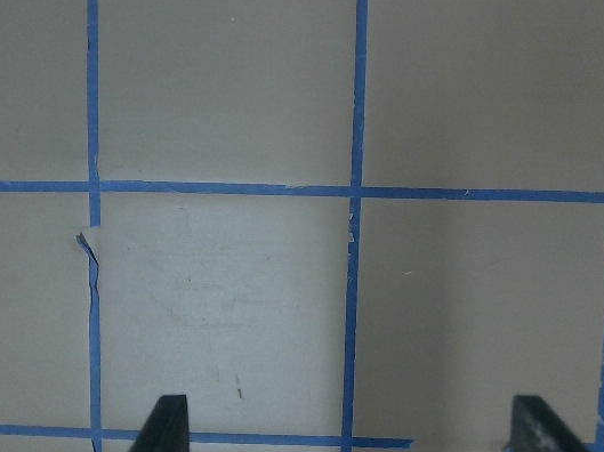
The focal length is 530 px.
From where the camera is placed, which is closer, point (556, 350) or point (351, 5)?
point (351, 5)

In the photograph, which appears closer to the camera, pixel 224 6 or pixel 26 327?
pixel 224 6

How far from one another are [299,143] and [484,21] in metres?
0.195

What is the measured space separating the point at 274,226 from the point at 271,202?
2.2 cm

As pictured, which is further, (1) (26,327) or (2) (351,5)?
(1) (26,327)

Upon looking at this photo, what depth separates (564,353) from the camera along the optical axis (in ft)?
1.620

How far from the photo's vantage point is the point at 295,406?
19.81 inches

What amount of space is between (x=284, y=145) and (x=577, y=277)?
29.5cm

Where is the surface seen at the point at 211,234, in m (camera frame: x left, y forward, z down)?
(0.083, 0.486, 0.008)

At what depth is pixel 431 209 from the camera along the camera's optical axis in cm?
48.0

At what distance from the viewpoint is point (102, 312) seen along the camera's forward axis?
497 mm

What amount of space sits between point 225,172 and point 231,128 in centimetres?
4.0

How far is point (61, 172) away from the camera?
1.584ft

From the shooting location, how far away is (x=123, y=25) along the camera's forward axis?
467mm

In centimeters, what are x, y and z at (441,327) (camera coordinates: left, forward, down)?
(-12.9, 49.2, 9.4)

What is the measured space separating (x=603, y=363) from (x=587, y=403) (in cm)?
4.1

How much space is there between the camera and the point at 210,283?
0.491 m

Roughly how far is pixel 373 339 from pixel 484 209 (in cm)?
15.7

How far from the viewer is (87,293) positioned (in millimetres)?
495

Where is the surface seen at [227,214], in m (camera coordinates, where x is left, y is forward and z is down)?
(0.068, 0.484, -0.011)

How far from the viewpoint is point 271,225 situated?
484 mm
